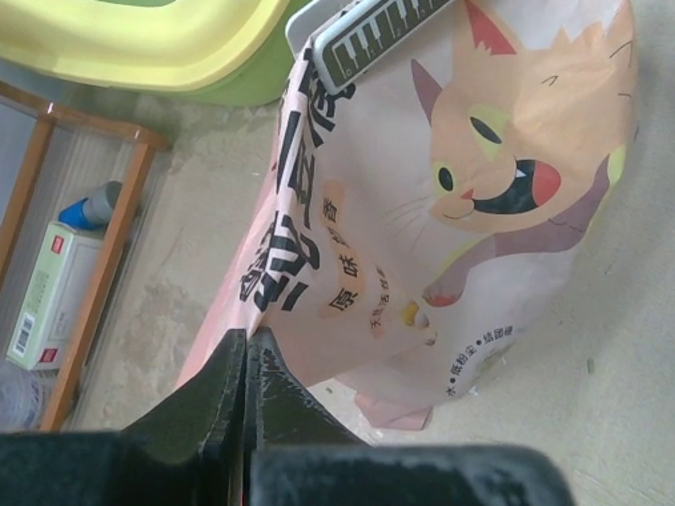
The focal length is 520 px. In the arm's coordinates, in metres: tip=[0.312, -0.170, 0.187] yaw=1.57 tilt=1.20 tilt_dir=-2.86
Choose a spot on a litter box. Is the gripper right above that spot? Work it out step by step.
Litter box: at (181, 12)
Where the gripper would land: (438, 369)
Offset right in the image ≈ -0.088 m
Offset up in the image ≈ 0.191 m
Image right, in the arm's axes = (cos(yaw), sin(yaw)) = (cos(1.57), sin(1.57)) = (0.001, 1.000)
Image up, in the arm's axes = (-sin(yaw), cos(yaw)) = (-1.000, 0.001)
Move = offset right × image right + offset up × image up = -0.088 × (0.001, 1.000) + 0.191 × (-1.000, 0.001) = (-0.191, -0.088) m
Target = tip + move = (0.312, -0.170) + (-0.191, -0.088) = (0.121, -0.258) m
Distance to move = √((-0.191)² + (-0.088)²) = 0.210 m
Lined up (within 0.02 m)? 0.210 ≥ 0.02, so no
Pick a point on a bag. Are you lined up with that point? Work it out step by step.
Bag: at (433, 195)
Where the gripper would land: (438, 369)
Offset right in the image ≈ 0.040 m
Offset up in the image ≈ 0.053 m
Image right, in the arm's axes = (cos(yaw), sin(yaw)) = (cos(1.57), sin(1.57)) = (0.001, 1.000)
Image up, in the arm's axes = (-sin(yaw), cos(yaw)) = (-1.000, 0.001)
Move = offset right × image right + offset up × image up = 0.040 × (0.001, 1.000) + 0.053 × (-1.000, 0.001) = (-0.053, 0.040) m
Target = tip + move = (0.312, -0.170) + (-0.053, 0.040) = (0.259, -0.130) m
Distance to move = √((-0.053)² + 0.040²) = 0.066 m
Lined up (within 0.02 m)? 0.066 ≥ 0.02, so no
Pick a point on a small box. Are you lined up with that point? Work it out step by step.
Small box: at (68, 252)
Where the gripper would land: (438, 369)
Offset right in the image ≈ -0.250 m
Offset up in the image ≈ 0.091 m
Image right, in the arm's axes = (cos(yaw), sin(yaw)) = (cos(1.57), sin(1.57)) = (0.001, 1.000)
Image up, in the arm's axes = (-sin(yaw), cos(yaw)) = (-1.000, 0.001)
Move = offset right × image right + offset up × image up = -0.250 × (0.001, 1.000) + 0.091 × (-1.000, 0.001) = (-0.091, -0.250) m
Target = tip + move = (0.312, -0.170) + (-0.091, -0.250) = (0.221, -0.420) m
Distance to move = √((-0.091)² + (-0.250)²) = 0.266 m
Lined up (within 0.02 m)? 0.266 ≥ 0.02, so no
